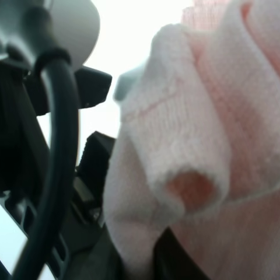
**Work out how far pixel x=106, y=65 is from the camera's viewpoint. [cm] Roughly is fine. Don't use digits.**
Twenty-five centimetres.

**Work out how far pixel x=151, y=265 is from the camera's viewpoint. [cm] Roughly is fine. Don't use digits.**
Nine centimetres.

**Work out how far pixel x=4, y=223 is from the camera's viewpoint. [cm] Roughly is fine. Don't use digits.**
Forty-nine centimetres.

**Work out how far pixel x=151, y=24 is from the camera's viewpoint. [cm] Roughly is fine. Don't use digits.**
Twenty-two centimetres.

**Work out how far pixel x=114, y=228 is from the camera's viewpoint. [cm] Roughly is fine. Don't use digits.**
Nine centimetres.

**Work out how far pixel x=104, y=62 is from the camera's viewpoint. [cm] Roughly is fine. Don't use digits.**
Twenty-five centimetres.

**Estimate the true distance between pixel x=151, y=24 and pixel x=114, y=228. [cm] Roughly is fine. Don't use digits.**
Sixteen centimetres.

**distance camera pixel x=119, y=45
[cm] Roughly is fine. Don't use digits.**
Twenty-four centimetres.

